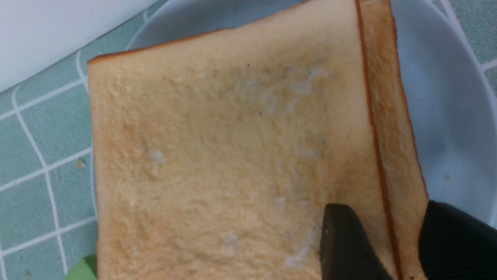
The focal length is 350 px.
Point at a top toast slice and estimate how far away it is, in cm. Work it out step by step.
Pixel: (232, 156)
Endpoints: (94, 153), (414, 137)
Apparent size = sqrt((414 - 94)**2 + (153 - 137)**2) = 320 px
Physical size ~ 12.3 cm
Distance from the camera = focal length * physical size / apparent size = 350 * 12.3 / 320 = 13.5 cm
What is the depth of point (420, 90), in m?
0.161
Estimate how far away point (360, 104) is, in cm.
12.5
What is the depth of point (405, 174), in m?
0.118
